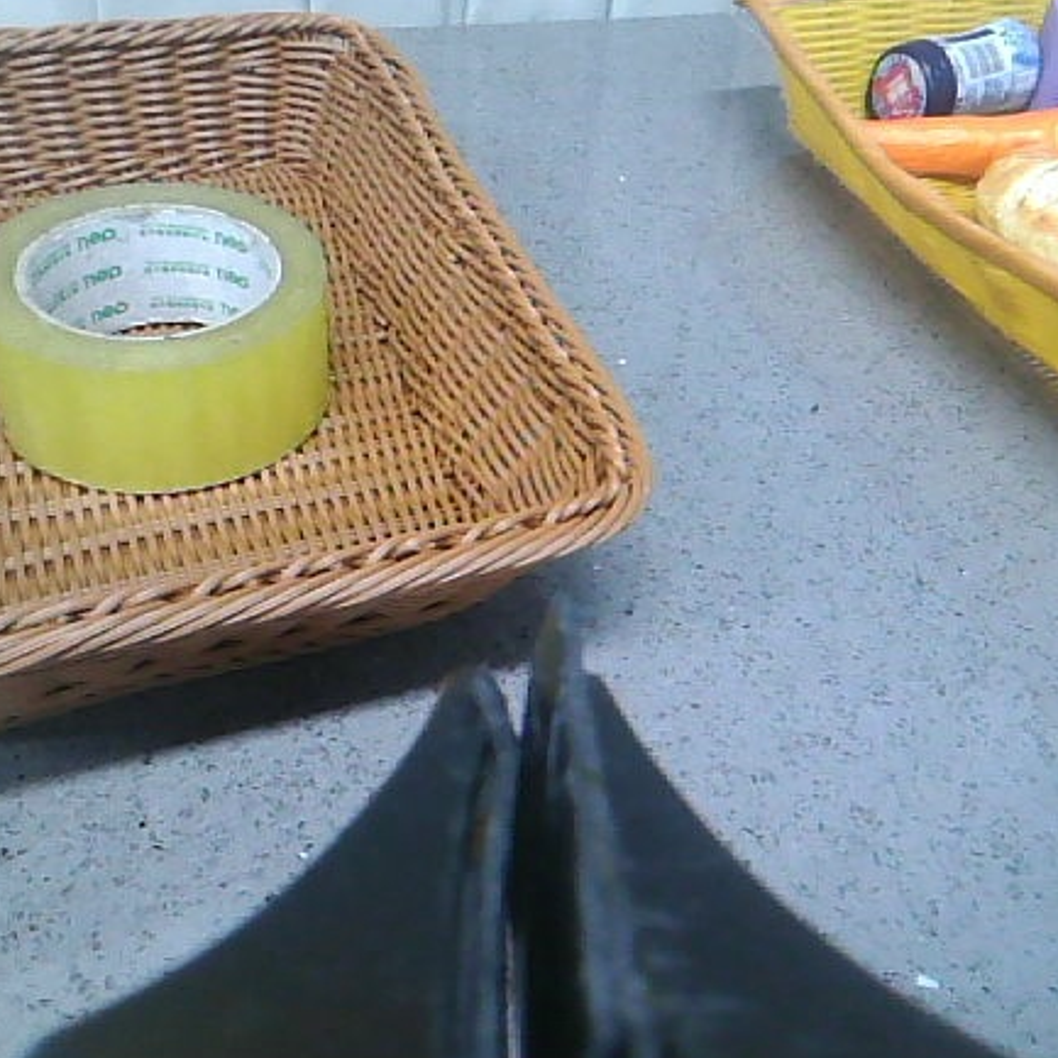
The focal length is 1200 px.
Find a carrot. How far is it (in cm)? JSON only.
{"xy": [934, 147], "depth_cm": 58.9}
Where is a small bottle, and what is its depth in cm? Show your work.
Position in the image: (983, 69)
Endpoints: (873, 73), (1039, 64)
Apparent span = √((1039 − 873)² + (73 − 64)²) = 166 px
True span ≈ 8.4 cm
Distance = focal length × true span / apparent span = 1200 × 8.4 / 166 = 60.7 cm
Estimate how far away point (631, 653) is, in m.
0.37
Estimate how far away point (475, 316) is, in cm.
41.7
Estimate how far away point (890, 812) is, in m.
0.33
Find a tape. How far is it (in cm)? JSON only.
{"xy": [184, 404], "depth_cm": 36.1}
